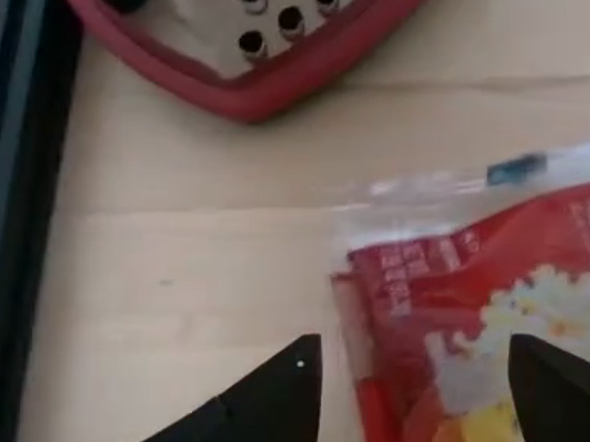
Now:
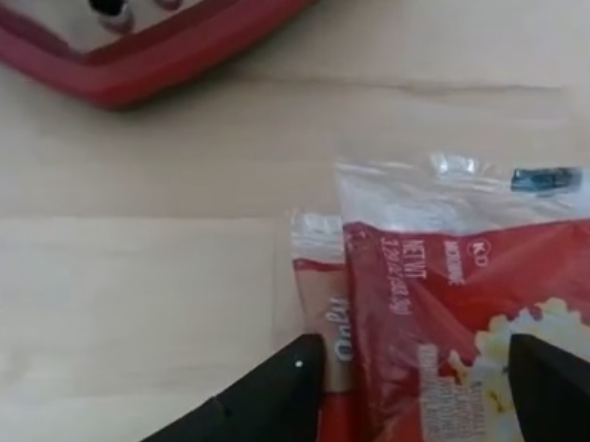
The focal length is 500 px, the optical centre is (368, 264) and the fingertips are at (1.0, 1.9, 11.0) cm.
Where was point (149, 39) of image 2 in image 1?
[277, 65]
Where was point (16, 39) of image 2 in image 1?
[178, 73]
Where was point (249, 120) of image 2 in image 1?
[356, 124]
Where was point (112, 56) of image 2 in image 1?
[250, 81]
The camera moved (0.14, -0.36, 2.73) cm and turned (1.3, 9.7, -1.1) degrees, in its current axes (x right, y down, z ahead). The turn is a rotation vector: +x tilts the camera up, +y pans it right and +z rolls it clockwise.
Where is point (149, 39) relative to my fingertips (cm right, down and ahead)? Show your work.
Match in image 1: (277, 65)
Lens distortion: small
With the camera's turn undone = (277, 65) rotated by (-1.3, -9.7, 1.1) degrees = (191, 67)
Parallax in x = 191 - 149 = 42 px
Pixels from centre = 191 - 368 = -177 px
Depth = (focal length * move right - pixels from centre * move ahead) / parallax = (500 * 0.14 - (-177) * 2.73) / 42 = (70 - (-483.21)) / 42 = 553.21 / 42 = 13.2 cm
Right of the camera = (x - centre x) * depth / focal length = (149 - 368) * 13.2 / 500 = -5.8 cm
Down from the camera = (y - centre y) * depth / focal length = (39 - 264) * 13.2 / 500 = -5.9 cm
Offset = (right, down, depth) - fingertips = (-5.8, -5.9, 13.2) - (1.0, 1.9, 11.0) = (-6.8, -7.8, 2.2) cm
Between the fingers? no
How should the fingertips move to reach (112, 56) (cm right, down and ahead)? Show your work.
Match in image 1: (250, 81)
Lens distortion: small
With the camera's turn undone = (250, 81) rotated by (-1.3, -9.7, 1.1) degrees = (161, 81)
Parallax in x = 161 - 112 = 49 px
Pixels from centre = 161 - 368 = -207 px
Depth = (focal length * move right - pixels from centre * move ahead) / parallax = (500 * 0.14 - (-207) * 2.73) / 49 = (70 - (-565.11)) / 49 = 635.11 / 49 = 13.0 cm
Right of the camera = (x - centre x) * depth / focal length = (112 - 368) * 13.0 / 500 = -6.7 cm
Down from the camera = (y - centre y) * depth / focal length = (56 - 264) * 13.0 / 500 = -5.4 cm
Offset = (right, down, depth) - fingertips = (-6.7, -5.4, 13.0) - (1.0, 1.9, 11.0) = (-7.7, -7.3, 2.0) cm
Between the fingers? no
